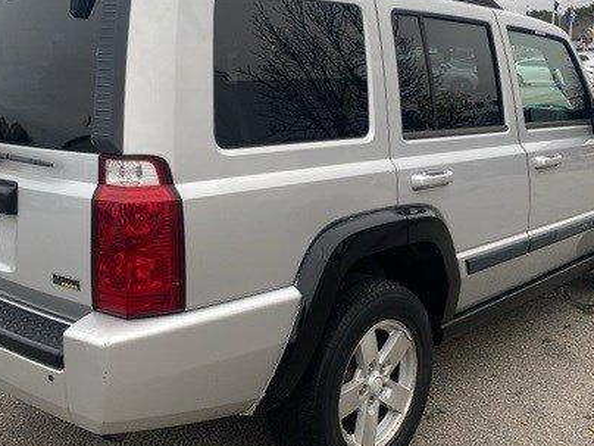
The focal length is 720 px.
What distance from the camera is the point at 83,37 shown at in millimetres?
2192

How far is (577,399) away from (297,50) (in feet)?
7.31

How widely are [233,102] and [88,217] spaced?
56 centimetres

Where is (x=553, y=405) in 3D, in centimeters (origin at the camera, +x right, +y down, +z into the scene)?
(120, 85, 347)

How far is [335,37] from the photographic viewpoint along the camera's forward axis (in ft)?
8.53

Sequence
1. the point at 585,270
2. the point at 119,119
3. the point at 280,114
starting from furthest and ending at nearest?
the point at 585,270 → the point at 280,114 → the point at 119,119

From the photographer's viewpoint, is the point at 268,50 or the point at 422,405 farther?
the point at 422,405

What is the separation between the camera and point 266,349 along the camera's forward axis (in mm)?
2341

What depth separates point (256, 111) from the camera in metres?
2.30

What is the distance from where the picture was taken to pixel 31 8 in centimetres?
239

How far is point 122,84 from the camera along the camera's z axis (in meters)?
2.01

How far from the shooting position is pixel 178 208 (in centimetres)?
206

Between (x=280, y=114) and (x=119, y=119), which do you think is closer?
(x=119, y=119)

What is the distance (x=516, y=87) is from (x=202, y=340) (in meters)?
2.20

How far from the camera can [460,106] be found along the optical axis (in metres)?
3.21

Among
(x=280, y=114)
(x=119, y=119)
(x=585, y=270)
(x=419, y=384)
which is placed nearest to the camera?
(x=119, y=119)

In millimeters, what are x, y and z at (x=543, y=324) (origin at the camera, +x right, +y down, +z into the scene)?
(1502, 616, 4494)

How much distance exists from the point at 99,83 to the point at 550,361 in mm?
2955

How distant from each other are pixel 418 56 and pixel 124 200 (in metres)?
1.50

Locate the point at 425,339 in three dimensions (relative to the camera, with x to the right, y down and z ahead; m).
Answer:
(0.52, 0.47, 2.96)

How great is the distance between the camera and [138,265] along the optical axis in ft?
6.72

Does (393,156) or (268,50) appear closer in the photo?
(268,50)

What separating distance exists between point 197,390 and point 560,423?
1.86m
